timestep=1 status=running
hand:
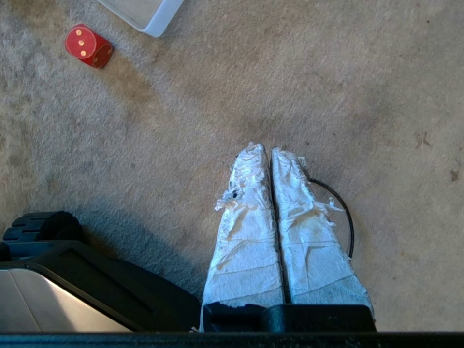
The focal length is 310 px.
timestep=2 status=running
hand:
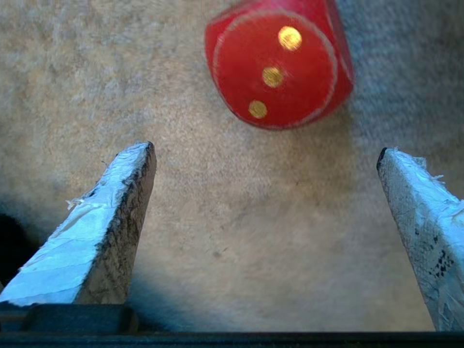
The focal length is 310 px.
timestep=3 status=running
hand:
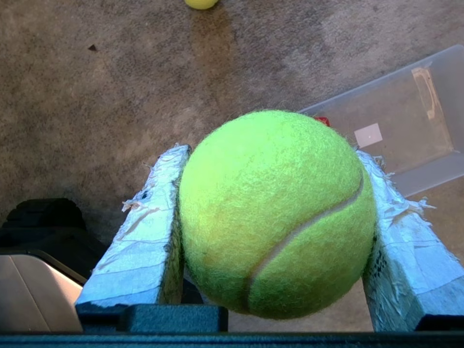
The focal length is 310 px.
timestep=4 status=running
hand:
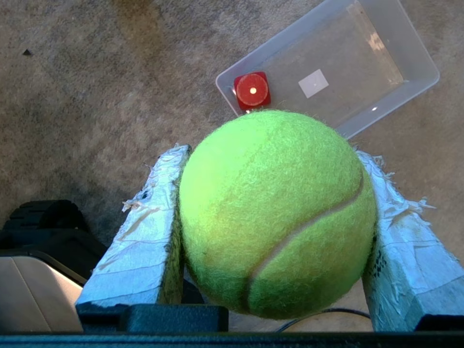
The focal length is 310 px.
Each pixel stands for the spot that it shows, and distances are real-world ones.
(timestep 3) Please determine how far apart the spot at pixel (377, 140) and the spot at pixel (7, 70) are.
24.8 in
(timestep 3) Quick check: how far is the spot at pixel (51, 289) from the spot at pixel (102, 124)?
11.7 in
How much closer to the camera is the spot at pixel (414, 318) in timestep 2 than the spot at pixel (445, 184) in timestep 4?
10.0 in
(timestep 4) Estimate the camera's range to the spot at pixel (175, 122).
20.9 in
